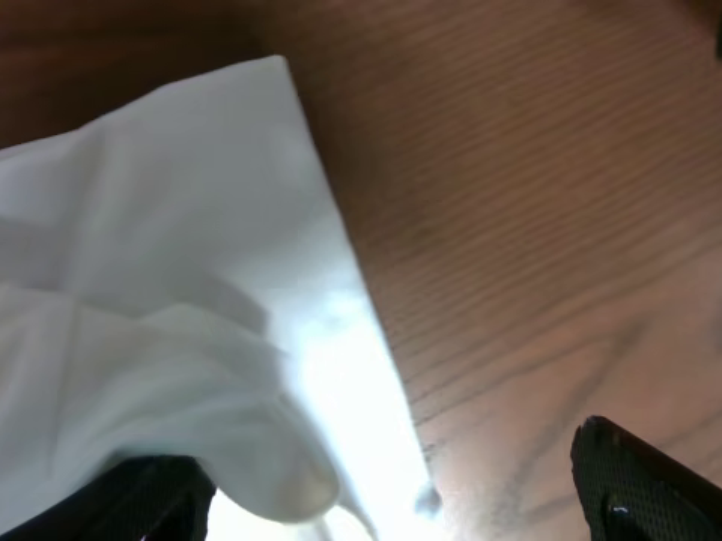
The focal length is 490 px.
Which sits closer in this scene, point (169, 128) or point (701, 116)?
point (169, 128)

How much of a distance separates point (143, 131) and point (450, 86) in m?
0.11

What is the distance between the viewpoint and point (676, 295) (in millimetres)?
220

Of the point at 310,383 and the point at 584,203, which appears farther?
the point at 584,203

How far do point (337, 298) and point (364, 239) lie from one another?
0.03 metres

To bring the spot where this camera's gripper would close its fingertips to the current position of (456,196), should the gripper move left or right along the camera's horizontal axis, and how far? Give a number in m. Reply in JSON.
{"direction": "right", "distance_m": 0.032}

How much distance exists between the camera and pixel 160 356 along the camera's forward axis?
0.563 feet

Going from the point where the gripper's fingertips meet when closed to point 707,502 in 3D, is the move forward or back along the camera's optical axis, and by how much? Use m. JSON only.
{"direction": "back", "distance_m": 0.037}

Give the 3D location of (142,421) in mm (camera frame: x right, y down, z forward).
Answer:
(-73, 51, 168)

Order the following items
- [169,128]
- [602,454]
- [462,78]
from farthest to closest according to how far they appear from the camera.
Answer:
[462,78] → [169,128] → [602,454]

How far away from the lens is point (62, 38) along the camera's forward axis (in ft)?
0.54

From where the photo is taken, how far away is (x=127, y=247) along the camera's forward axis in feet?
0.56

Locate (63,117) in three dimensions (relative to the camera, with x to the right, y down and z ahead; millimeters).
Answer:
(-96, -49, 164)

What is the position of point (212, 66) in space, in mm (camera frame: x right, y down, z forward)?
(-51, -71, 173)

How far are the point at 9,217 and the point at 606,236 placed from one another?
22.7 centimetres

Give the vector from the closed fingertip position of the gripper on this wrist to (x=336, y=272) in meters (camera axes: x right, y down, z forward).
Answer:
(-0.015, -0.033, 0.091)

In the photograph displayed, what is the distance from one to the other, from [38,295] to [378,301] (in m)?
0.11

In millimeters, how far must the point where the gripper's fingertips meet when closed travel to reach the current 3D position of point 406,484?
116

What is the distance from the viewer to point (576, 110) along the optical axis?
0.20 meters

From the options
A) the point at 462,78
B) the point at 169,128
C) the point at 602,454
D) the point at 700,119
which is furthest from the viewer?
the point at 700,119

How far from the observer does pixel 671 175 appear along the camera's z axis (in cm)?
21.6

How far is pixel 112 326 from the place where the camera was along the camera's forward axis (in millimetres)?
170

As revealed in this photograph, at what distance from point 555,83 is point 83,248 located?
19.2cm

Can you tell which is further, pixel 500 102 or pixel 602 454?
pixel 500 102

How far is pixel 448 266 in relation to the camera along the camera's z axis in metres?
0.20

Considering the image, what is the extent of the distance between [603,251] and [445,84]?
0.10 meters

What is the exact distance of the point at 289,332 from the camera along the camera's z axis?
0.601ft
